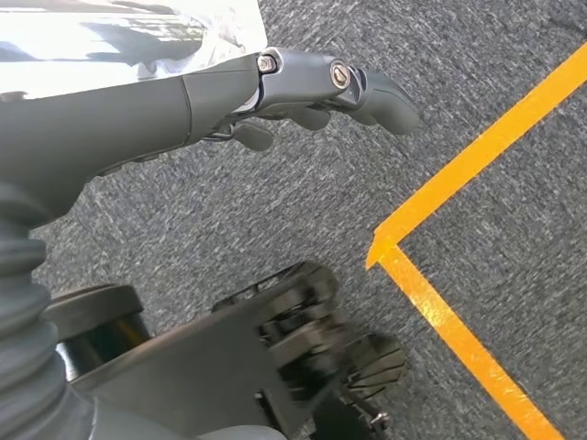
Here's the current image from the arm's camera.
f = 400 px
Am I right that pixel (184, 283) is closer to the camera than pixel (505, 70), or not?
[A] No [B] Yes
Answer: [A]
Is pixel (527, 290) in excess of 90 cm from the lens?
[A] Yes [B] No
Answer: [B]
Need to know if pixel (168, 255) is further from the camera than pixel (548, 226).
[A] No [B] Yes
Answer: [B]
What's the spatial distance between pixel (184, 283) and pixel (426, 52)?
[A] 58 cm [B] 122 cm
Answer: [A]
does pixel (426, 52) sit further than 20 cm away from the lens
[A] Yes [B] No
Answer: [A]
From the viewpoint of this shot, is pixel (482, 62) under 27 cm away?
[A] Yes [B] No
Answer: [B]
